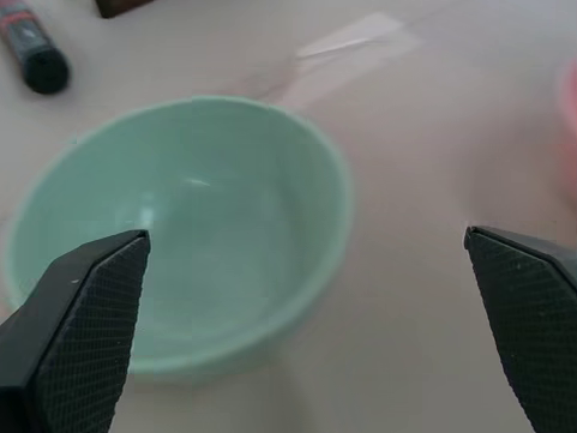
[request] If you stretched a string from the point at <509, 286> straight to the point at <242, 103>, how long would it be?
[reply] 0.17 m.
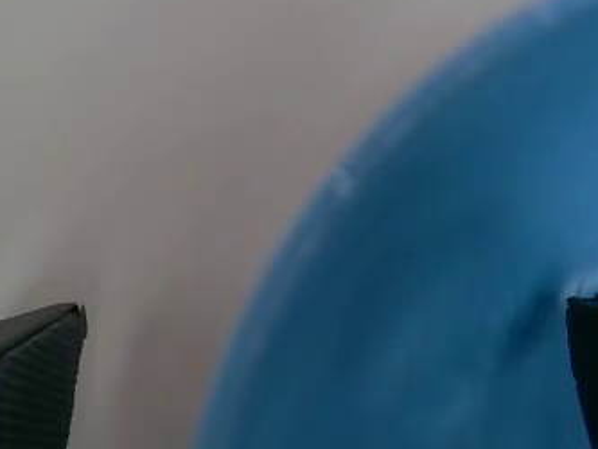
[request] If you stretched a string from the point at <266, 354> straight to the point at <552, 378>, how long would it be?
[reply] 0.04 m.
